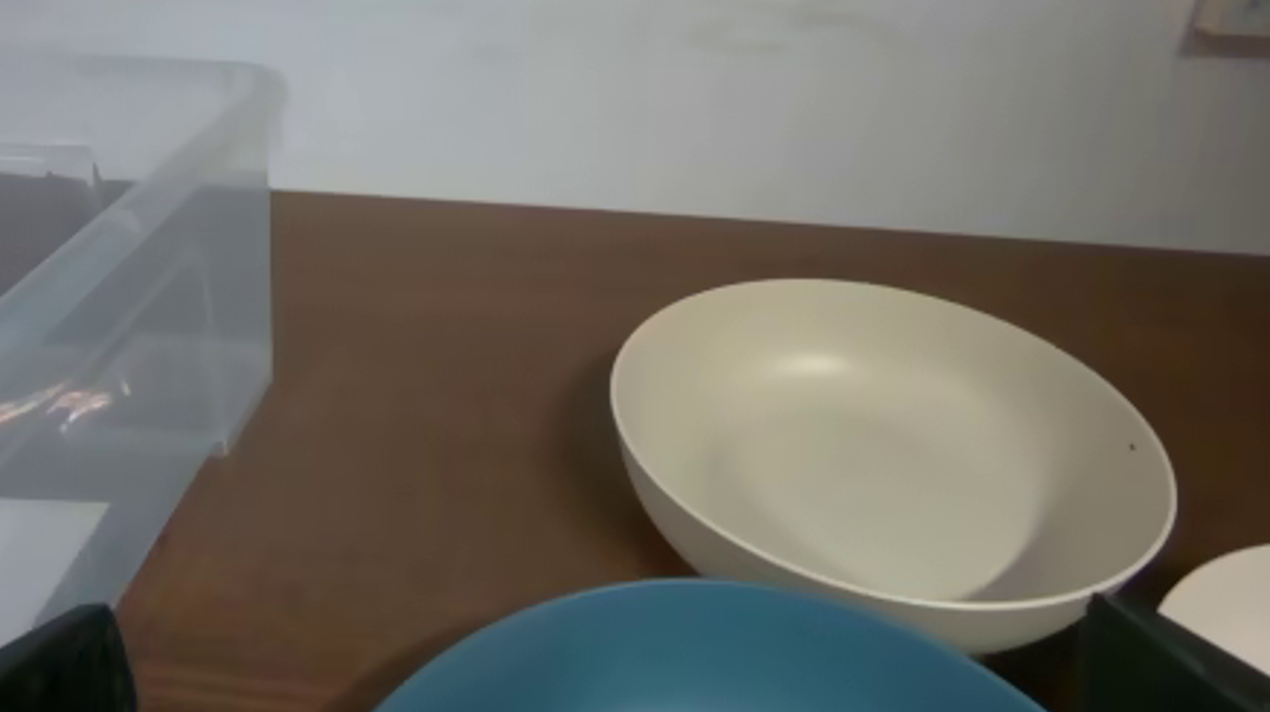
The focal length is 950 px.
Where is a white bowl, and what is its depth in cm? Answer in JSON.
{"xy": [890, 460], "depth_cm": 40.1}
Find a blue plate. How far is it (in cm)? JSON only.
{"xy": [678, 707], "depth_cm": 26.8}
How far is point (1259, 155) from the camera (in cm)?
58.6
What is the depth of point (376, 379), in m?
0.439
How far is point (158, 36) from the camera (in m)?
0.589
